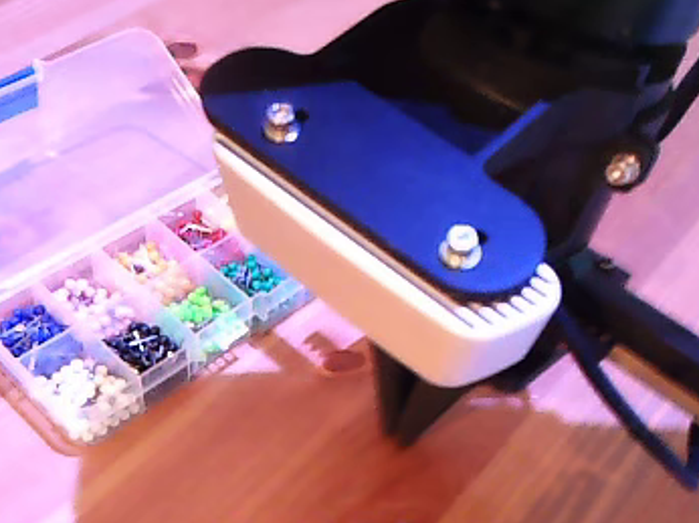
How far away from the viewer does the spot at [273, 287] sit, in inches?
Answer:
Close to 13.5in.
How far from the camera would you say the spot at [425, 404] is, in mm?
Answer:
Close to 277mm.
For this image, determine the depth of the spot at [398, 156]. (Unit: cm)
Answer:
16.6cm.
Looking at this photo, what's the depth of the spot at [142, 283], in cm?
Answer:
It's roughly 33.1cm from the lens.
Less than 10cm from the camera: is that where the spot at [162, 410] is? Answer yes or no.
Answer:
No
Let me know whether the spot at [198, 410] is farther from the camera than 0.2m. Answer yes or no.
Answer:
Yes
